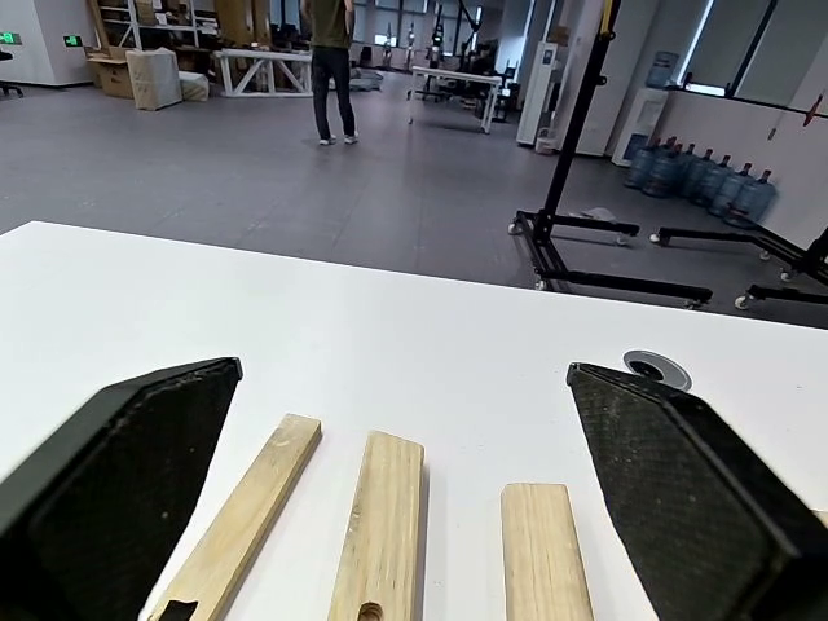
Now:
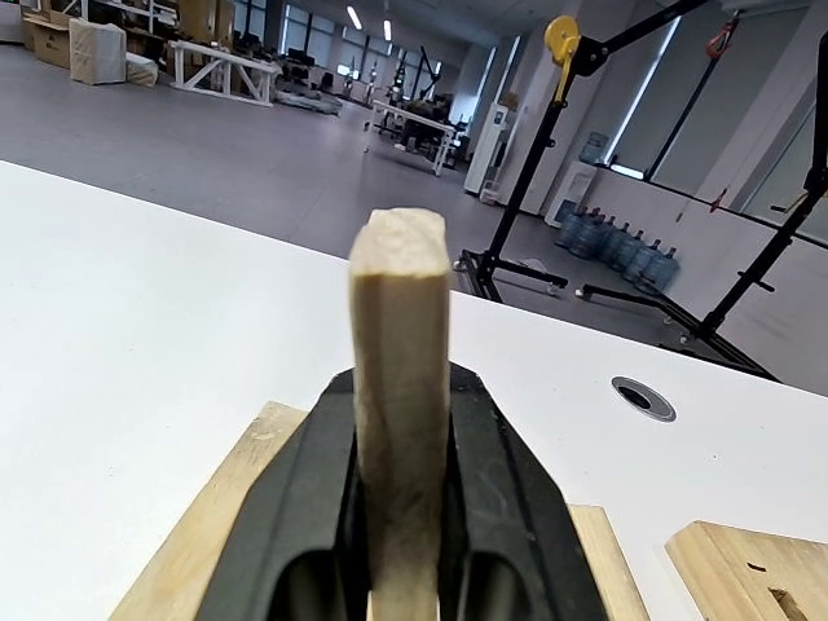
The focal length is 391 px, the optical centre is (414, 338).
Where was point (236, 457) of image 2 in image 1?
[260, 461]
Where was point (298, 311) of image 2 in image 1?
[319, 327]
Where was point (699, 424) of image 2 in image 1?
[716, 394]
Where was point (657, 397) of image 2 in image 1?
[674, 368]
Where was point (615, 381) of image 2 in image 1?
[628, 355]
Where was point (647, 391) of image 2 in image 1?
[664, 362]
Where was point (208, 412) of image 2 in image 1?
[246, 424]
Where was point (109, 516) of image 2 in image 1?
hidden
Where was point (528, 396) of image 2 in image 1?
[526, 383]
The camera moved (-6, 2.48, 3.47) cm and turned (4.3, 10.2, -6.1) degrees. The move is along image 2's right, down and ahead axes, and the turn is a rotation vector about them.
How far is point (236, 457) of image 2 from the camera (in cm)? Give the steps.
In image 1: (260, 461)
Lens distortion: small
Without the rotation = (260, 461) rotated by (-4.3, -10.2, 6.1) degrees = (151, 485)
Shift in x = 151 - 236 = -85 px
Pixels from centre = 151 - 414 = -263 px
Depth = (focal length * move right - pixels from centre * move ahead) / shift = (391 * (-6) - (-263) * 3.47) / (-85) = (-2346 - (-912.61)) / (-85) = -1433.39 / (-85) = 16.9 cm
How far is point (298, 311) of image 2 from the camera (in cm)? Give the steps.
In image 1: (319, 327)
Lens distortion: small
Without the rotation = (319, 327) rotated by (-4.3, -10.2, 6.1) degrees = (241, 342)
Shift in x = 241 - 298 = -57 px
Pixels from centre = 241 - 414 = -173 px
Depth = (focal length * move right - pixels from centre * move ahead) / shift = (391 * (-6) - (-173) * 3.47) / (-57) = (-2346 - (-600.31)) / (-57) = -1745.69 / (-57) = 30.6 cm
